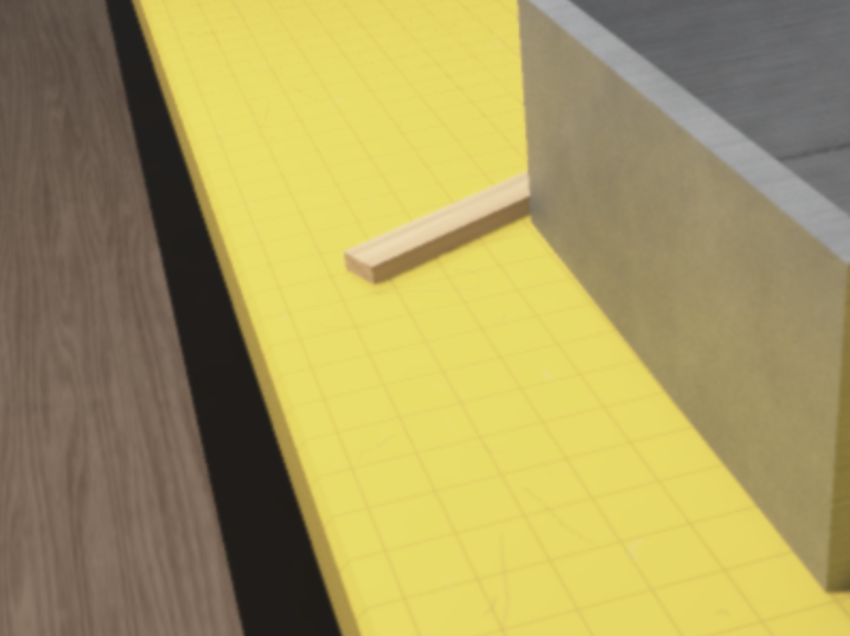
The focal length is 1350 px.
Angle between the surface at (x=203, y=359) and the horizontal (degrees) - 90°
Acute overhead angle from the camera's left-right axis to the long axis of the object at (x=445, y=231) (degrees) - 38°
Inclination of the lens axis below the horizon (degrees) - 30°
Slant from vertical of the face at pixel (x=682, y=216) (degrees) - 0°
